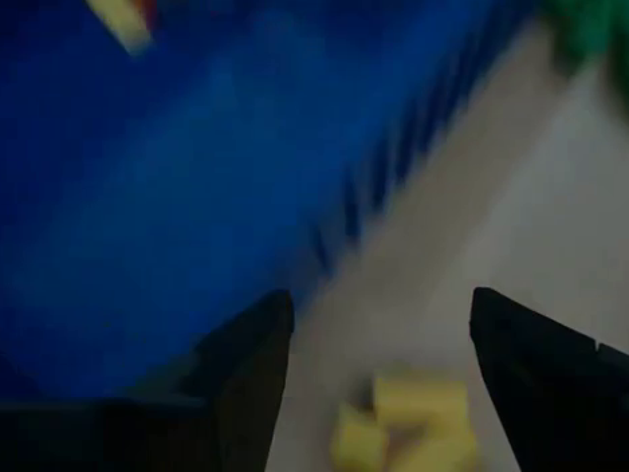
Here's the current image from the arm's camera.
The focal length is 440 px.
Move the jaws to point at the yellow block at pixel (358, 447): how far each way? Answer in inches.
0.0 in left; 6.3 in down
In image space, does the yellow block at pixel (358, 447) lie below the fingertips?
yes
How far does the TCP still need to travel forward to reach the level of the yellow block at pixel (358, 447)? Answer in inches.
4.4 in
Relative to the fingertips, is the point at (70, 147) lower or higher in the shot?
higher
